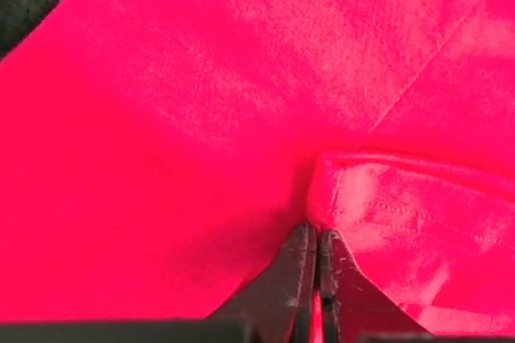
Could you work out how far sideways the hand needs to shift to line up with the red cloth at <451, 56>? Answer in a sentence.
I need to move sideways to line up with the red cloth, and the move is 4.3 cm to the right.
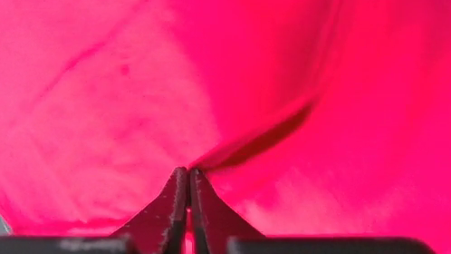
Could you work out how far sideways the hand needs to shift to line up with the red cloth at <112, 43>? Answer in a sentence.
I need to move sideways to line up with the red cloth at <112, 43>, and the move is 4.9 cm to the left.
